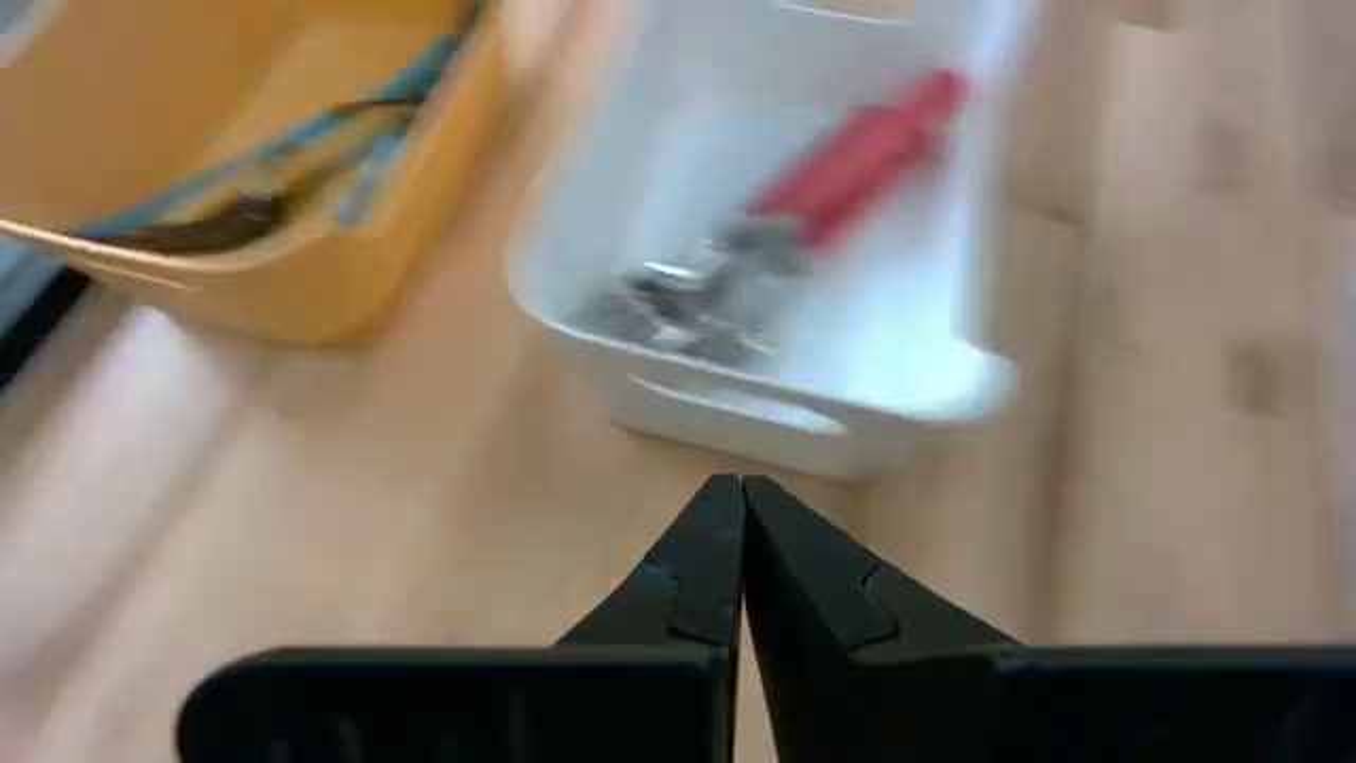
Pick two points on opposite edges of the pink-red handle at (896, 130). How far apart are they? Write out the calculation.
Physical size ≈ 8.9 cm
Endpoints: (798, 218), (958, 76)
Apparent size = √((958 − 798)² + (218 − 76)²) = 214 px
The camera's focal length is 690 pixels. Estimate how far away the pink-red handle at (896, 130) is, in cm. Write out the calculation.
Distance from the camera = focal length × physical size ÷ apparent size = 690 × 8.9 ÷ 214 = 28.7 cm
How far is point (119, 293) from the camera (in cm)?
28.6
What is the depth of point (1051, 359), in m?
0.28
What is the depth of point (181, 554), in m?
0.24
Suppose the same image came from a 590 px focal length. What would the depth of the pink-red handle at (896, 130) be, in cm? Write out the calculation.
Distance from the camera = focal length × physical size ÷ apparent size = 590 × 8.9 ÷ 214 = 24.5 cm
